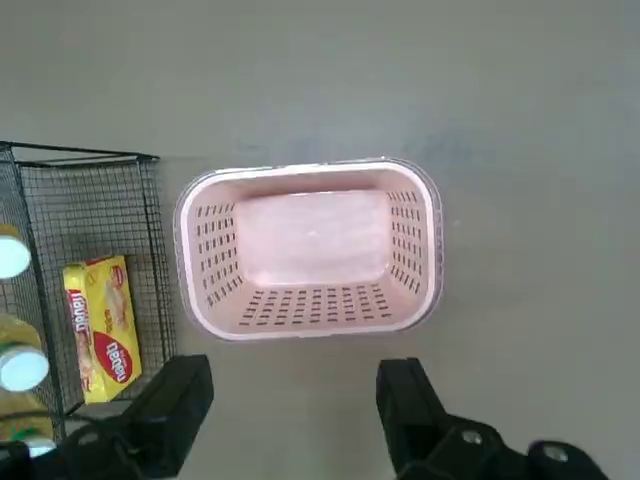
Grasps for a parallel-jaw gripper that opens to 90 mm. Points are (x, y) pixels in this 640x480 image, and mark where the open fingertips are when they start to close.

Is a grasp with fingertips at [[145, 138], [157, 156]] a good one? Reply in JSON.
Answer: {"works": false, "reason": "slips"}

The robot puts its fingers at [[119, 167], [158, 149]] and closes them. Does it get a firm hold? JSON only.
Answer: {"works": true}

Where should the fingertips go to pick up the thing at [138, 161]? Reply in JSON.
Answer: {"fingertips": [[126, 147], [134, 168]]}

